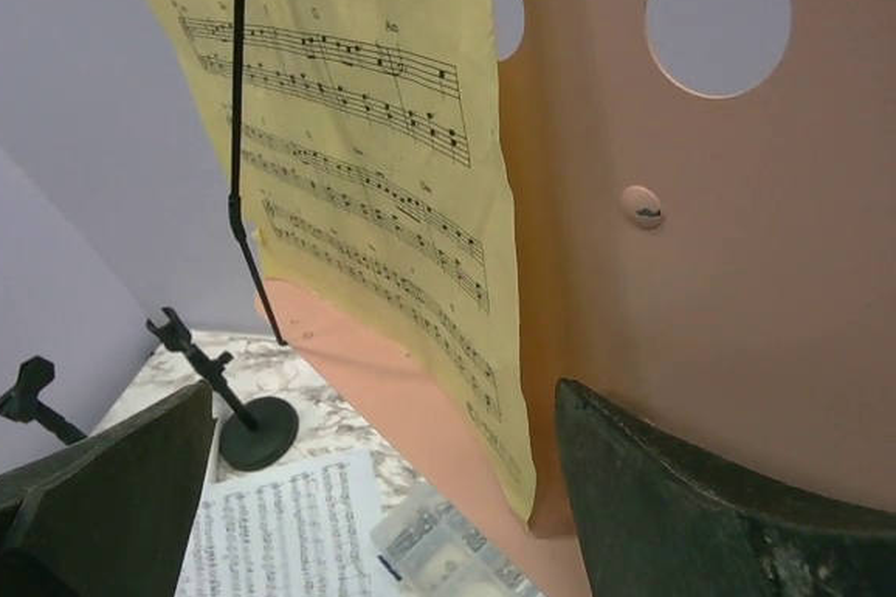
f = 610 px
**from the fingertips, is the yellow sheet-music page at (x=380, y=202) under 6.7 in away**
Yes.

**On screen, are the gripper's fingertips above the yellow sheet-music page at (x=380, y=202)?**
No.

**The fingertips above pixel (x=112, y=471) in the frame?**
Yes.

